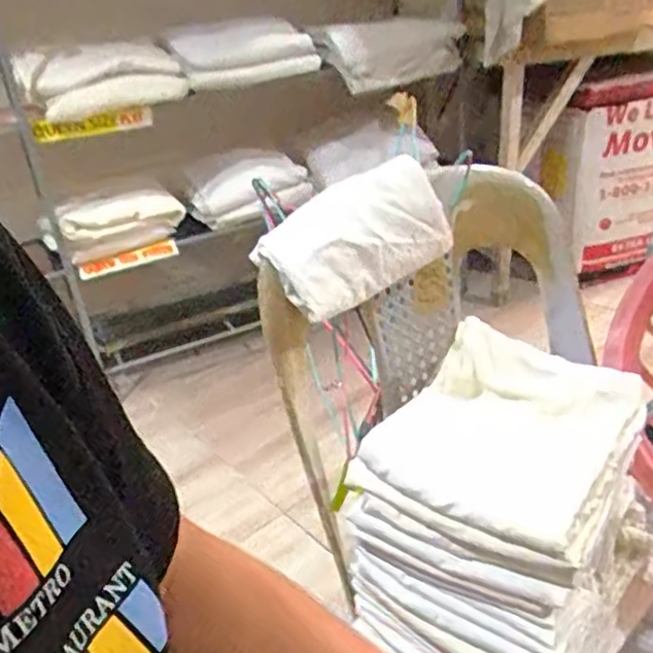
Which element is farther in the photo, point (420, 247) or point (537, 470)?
point (420, 247)

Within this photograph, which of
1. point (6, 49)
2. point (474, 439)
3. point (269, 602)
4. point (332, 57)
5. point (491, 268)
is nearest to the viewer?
point (269, 602)

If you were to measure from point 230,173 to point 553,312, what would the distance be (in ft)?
3.86

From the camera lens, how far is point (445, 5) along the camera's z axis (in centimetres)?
177.8

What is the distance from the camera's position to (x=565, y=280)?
0.76 m

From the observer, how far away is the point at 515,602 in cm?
52.4

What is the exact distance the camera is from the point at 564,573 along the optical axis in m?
0.50

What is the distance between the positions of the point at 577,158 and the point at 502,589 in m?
1.78

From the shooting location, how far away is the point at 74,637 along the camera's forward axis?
0.19m

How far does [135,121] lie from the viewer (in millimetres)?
1509

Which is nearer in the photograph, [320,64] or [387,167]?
[387,167]

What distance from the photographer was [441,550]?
21.88 inches

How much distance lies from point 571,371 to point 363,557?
0.900ft

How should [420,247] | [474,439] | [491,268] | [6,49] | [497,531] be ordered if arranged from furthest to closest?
1. [491,268]
2. [6,49]
3. [420,247]
4. [474,439]
5. [497,531]

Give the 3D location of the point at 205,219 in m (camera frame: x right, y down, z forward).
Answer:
(-0.318, -0.280, 1.756)

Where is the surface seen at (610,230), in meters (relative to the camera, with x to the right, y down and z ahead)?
(0.887, -0.301, 2.090)

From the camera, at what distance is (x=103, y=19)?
170.4cm

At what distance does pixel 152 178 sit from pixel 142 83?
0.27 m

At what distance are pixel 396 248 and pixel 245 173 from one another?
1210mm

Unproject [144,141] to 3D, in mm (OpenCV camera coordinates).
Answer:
(-469, -477, 1725)

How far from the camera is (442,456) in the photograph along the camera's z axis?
1.895 feet

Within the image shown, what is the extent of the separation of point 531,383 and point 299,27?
1.35 meters

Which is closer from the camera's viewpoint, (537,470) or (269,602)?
(269,602)
